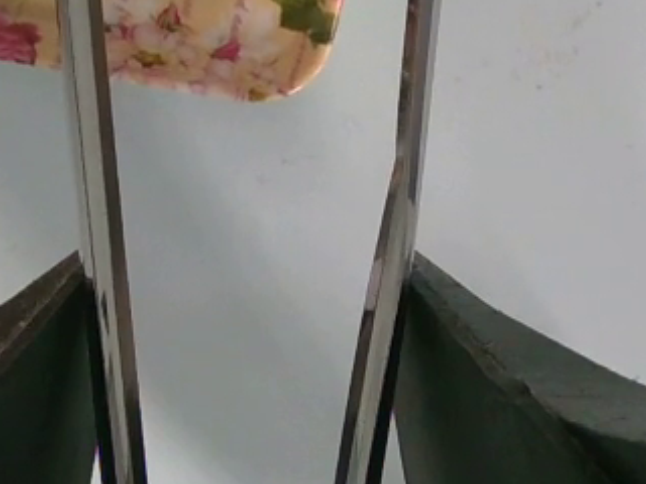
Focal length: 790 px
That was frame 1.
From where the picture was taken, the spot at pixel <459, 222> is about 11.3 inches away.
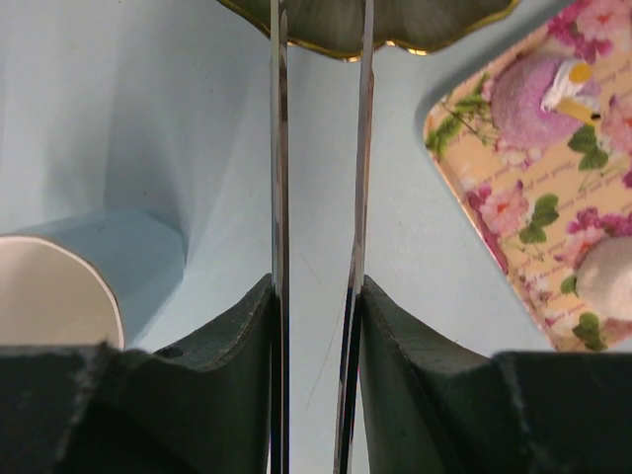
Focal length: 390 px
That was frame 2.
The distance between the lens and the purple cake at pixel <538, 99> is 8.6 inches.
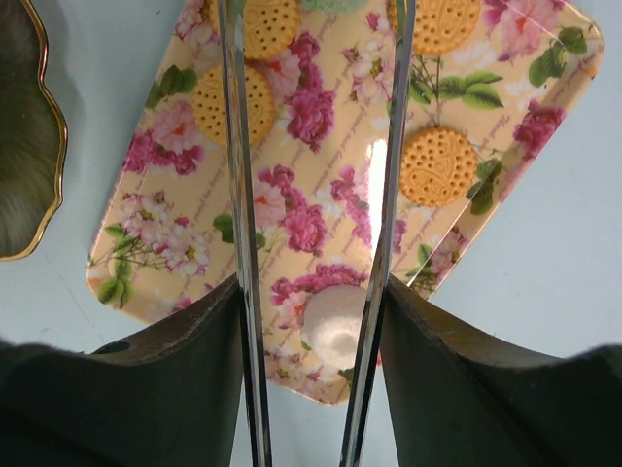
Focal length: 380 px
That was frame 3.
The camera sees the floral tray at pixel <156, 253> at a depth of 10.3 inches.
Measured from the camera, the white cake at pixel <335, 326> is 9.7 inches away.
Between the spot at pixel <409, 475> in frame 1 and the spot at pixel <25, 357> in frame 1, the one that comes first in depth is the spot at pixel <25, 357> in frame 1.
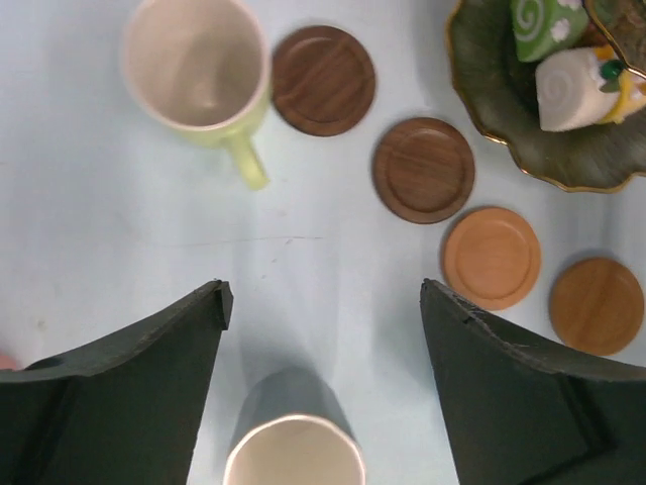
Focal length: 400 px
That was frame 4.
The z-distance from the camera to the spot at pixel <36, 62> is 12.0 inches.
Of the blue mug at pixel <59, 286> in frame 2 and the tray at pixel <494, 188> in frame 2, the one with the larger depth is the tray.
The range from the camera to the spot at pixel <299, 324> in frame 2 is 11.6 inches.
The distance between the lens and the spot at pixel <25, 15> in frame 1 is 9.5 inches.
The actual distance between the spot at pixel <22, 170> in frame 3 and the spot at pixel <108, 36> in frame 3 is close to 3.7 inches.
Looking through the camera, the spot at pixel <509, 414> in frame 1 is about 3.2 inches away.
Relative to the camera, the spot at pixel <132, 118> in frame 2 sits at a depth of 10.3 inches.
